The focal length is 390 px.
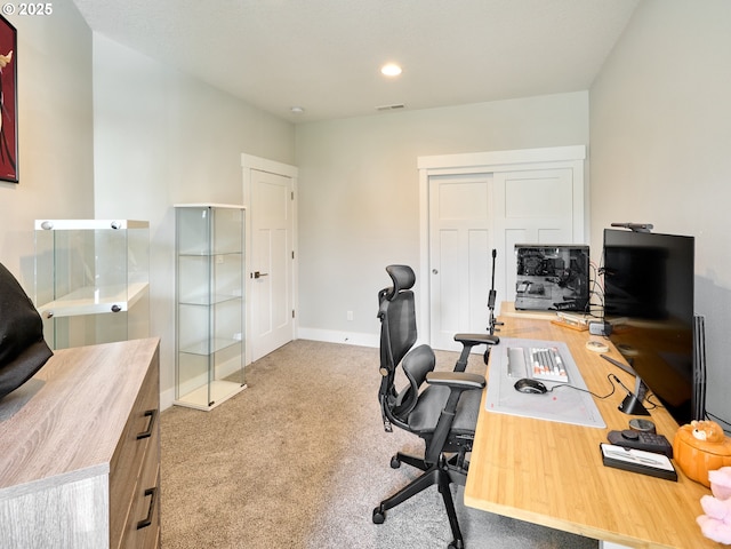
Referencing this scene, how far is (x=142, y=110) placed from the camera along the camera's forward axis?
2.83 metres

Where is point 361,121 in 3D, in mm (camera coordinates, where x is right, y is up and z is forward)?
(-45, 1735, 4387)

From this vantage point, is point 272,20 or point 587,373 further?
point 272,20

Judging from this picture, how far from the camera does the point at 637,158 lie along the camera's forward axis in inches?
89.0

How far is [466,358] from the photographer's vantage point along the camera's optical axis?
2025mm

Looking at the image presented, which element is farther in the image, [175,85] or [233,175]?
[233,175]

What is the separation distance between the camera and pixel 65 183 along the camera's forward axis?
2.24 metres

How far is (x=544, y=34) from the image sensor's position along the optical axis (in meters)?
2.57

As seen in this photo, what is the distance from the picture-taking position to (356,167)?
4.46 metres

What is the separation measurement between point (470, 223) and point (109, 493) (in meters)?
3.86

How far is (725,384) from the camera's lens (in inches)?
52.9

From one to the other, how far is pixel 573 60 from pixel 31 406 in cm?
368

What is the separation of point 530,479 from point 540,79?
3.43 meters

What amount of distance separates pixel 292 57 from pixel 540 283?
2491 mm

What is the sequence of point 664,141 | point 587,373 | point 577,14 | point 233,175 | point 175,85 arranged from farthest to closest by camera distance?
point 233,175
point 175,85
point 577,14
point 664,141
point 587,373

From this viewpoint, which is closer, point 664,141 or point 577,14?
point 664,141

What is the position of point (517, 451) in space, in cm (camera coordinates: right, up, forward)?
(40, -47, 102)

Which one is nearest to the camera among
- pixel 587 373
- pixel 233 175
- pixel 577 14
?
pixel 587 373

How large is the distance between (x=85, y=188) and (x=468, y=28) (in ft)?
8.77

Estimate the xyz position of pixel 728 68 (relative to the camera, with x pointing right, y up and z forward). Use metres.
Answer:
(1.28, 0.73, 1.36)

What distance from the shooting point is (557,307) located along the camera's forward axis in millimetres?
2764

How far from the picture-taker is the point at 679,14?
1.73 meters

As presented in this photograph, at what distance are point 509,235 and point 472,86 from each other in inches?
57.6
